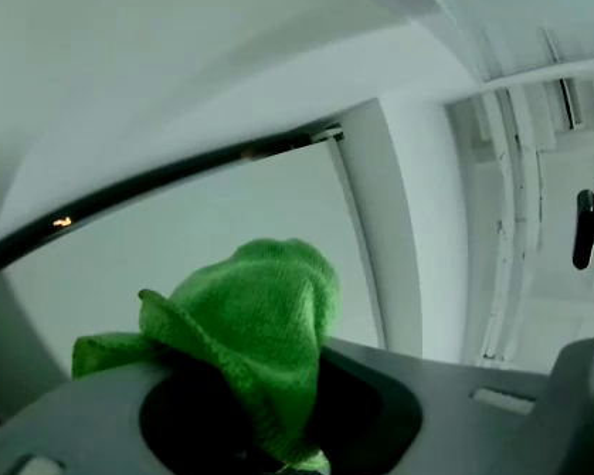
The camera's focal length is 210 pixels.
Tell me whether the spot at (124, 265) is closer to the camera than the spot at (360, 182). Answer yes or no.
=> Yes
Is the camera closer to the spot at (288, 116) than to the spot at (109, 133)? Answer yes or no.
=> No
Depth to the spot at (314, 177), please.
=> 572 millimetres
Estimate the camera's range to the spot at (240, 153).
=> 563 millimetres
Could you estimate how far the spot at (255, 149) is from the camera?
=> 593 millimetres
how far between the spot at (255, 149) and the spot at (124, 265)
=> 462 millimetres
